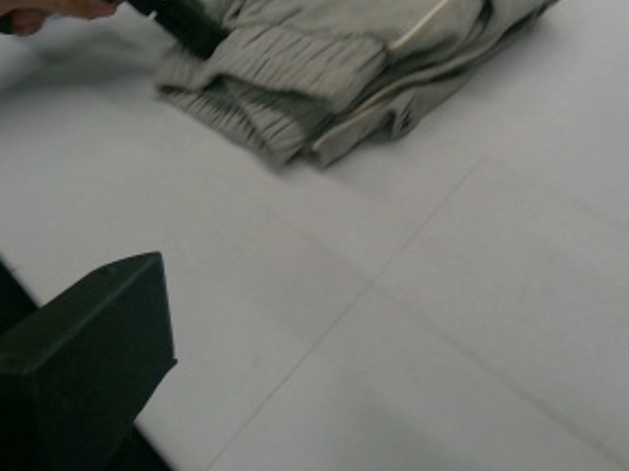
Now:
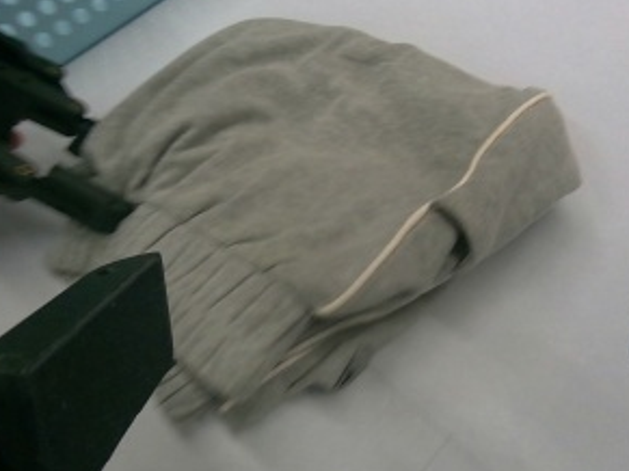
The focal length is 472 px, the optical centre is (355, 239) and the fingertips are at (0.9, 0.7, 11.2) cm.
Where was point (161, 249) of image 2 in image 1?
[260, 43]
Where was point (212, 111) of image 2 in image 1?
out of view
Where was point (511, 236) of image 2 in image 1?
[519, 14]
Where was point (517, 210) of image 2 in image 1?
out of view
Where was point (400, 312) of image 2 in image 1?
[441, 79]
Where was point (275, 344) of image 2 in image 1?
[362, 68]
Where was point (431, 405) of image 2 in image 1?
[468, 141]
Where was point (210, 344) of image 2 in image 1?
[314, 75]
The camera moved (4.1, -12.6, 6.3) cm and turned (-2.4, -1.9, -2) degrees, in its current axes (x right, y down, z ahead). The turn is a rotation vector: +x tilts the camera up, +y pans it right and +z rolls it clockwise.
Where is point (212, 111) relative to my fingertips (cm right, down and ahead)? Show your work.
In image 1: out of view, so can't triangulate
Estimated depth ≈ 23.2 cm
Right of the camera = (x − centre x) × depth ÷ focal length = (212 − 355) × 23.2 ÷ 472 = -7.0 cm
Down from the camera = (y − centre y) × depth ÷ focal length = (111 − 239) × 23.2 ÷ 472 = -6.3 cm
From the fingertips = (right, down, depth) − fingertips = (-7.0, -6.3, 23.2) − (0.9, 0.7, 11.2) = (-7.9, -7.0, 12.0) cm
Between the fingers? no
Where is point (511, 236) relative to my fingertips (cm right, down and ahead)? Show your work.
In image 1: (519, 14)
Lens distortion: small
With the camera's turn undone = (519, 14) rotated by (2.4, 1.9, 2) degrees = (549, -7)
Shift in y = -7 − 236 = -243 px
Pixels from centre = -7 − 239 = -246 px
Depth = (focal length × move down − pixels from centre × move ahead) ÷ shift = (472 × (-12.6) − (-246) × 6.3) ÷ (-243) = (-5947.2 − (-1549.8)) ÷ (-243) = -4397.4 ÷ (-243) = 18.1 cm
Right of the camera = (x − centre x) × depth ÷ focal length = (511 − 355) × 18.1 ÷ 472 = 6.0 cm
Down from the camera = (y − centre y) × depth ÷ focal length = (236 − 239) × 18.1 ÷ 472 = -0.1 cm
From the fingertips = (right, down, depth) − fingertips = (6.0, -0.1, 18.1) − (0.9, 0.7, 11.2) = (5.1, -0.8, 6.9) cm
Between the fingers? no
